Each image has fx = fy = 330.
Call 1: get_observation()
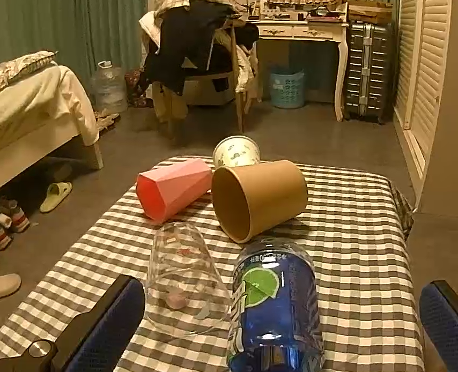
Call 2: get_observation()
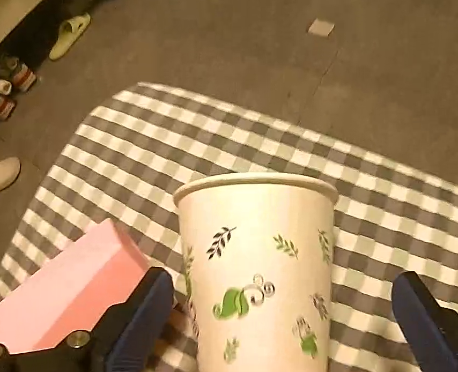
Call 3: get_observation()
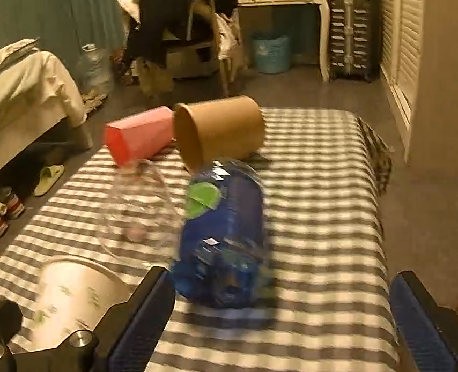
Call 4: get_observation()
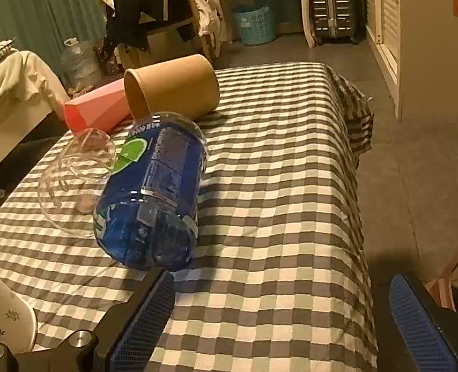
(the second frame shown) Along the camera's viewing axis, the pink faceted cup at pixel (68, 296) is 0.12 m out.
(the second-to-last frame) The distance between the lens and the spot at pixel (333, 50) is 2.09 m.
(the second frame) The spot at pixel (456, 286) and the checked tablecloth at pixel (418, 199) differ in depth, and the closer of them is the spot at pixel (456, 286).
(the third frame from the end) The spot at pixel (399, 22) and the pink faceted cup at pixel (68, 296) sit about 1.20 m from each other.
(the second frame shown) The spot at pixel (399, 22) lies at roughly 0.93 m from the camera.
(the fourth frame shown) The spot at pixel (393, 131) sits 1.14 m from the camera.
